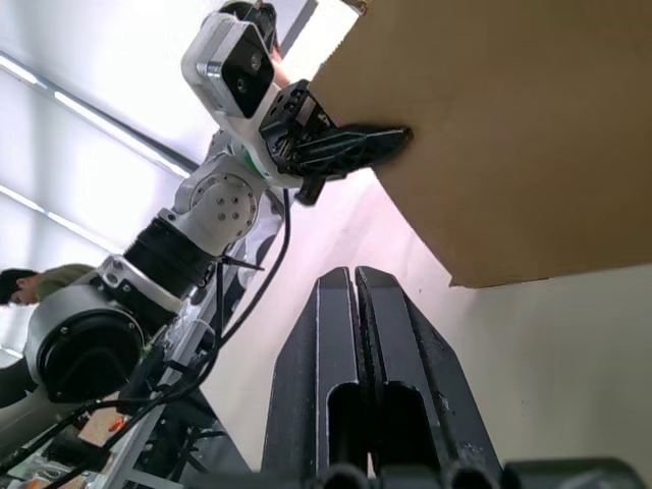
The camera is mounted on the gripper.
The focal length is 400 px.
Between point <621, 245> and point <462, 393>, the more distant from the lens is point <621, 245>.
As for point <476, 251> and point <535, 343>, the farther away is point <476, 251>.
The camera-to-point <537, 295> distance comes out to 8 inches.
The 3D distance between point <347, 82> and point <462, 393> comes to 6 inches.
